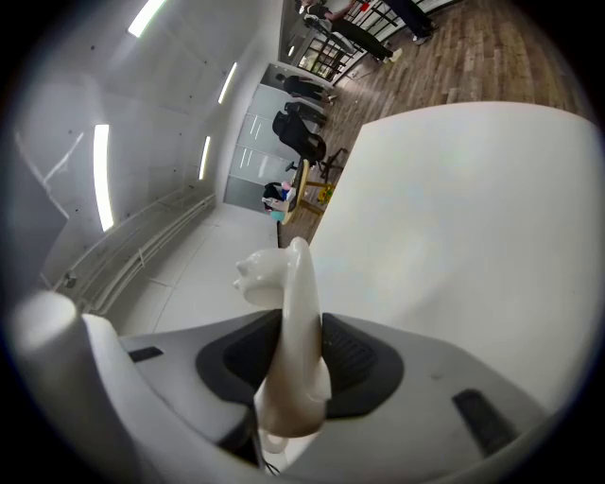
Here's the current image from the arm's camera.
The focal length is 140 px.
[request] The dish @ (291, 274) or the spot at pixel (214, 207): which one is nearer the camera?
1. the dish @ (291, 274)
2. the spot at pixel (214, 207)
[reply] 1.
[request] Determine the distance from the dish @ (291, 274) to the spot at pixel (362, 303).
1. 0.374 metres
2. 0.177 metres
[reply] 2.
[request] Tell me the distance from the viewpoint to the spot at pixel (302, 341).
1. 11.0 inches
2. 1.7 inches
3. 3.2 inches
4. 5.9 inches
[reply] 3.
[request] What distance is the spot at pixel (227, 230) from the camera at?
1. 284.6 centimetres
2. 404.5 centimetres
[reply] 2.
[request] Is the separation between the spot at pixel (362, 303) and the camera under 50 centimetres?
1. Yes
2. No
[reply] 1.
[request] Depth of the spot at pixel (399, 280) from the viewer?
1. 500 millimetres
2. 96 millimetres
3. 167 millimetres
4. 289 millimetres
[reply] 3.
